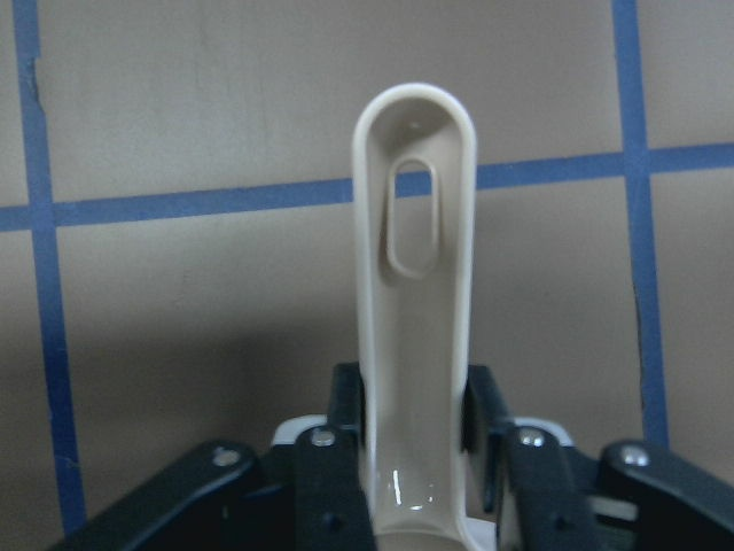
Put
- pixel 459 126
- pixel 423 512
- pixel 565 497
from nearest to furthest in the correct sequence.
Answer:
pixel 565 497, pixel 459 126, pixel 423 512

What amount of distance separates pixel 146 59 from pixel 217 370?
0.436 feet

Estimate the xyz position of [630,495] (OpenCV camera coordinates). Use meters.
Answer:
(0.048, 0.042, 0.099)

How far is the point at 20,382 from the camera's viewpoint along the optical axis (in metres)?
0.220

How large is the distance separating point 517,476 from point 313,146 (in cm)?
16.1

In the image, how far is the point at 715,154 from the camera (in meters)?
0.216

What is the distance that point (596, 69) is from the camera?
21.7 cm

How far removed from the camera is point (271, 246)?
22.0 cm

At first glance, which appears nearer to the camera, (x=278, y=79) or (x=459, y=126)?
(x=459, y=126)

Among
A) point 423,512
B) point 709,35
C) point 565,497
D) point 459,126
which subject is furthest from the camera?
point 709,35

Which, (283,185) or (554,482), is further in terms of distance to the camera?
(283,185)

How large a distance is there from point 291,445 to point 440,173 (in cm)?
8.9

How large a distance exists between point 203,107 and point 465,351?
150 millimetres

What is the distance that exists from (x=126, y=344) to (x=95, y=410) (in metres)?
0.032

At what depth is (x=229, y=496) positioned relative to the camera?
96 mm

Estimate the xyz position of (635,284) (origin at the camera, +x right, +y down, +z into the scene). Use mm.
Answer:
(107, 4, 216)

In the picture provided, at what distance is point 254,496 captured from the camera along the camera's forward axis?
10.0 centimetres

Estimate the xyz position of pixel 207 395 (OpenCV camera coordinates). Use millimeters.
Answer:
(-69, 51, 222)

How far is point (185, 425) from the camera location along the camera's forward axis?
22.3 centimetres

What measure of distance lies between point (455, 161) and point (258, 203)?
101 mm

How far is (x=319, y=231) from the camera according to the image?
220mm

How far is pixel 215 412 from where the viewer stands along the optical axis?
223 millimetres
